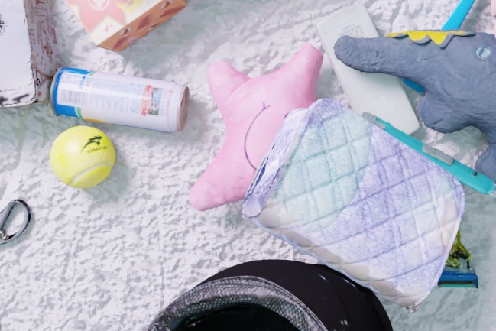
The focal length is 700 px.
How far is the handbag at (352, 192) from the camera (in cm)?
66.0
